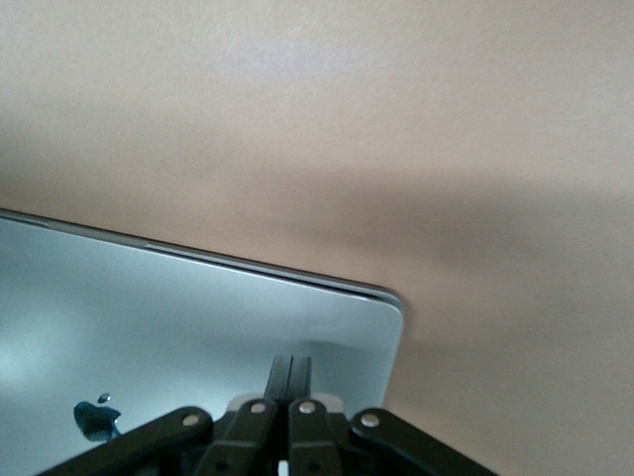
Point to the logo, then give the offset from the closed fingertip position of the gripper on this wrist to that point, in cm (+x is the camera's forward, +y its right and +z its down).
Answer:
(96, 415), offset (5.2, -11.6, 4.0)

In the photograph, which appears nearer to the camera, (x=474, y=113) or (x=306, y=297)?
(x=474, y=113)

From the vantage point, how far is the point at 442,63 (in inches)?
6.06

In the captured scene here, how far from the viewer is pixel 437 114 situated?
0.523 feet

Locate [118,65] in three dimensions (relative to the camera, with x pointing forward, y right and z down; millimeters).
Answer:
(170, -90, -77)

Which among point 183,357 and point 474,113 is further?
point 183,357

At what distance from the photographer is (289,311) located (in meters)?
0.182

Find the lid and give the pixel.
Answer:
(178, 317)

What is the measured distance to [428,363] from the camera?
0.629 ft

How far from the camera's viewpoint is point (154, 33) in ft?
0.538

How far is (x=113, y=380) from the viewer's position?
0.679 feet

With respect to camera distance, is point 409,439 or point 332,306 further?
point 332,306

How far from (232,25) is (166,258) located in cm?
10.8

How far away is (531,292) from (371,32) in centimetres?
13.4

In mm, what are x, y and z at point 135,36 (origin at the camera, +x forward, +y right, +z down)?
(165, -80, -88)

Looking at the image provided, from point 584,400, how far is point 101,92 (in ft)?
0.898

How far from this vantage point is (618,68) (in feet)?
0.483

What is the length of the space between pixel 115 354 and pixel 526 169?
0.220 metres

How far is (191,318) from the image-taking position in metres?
0.190
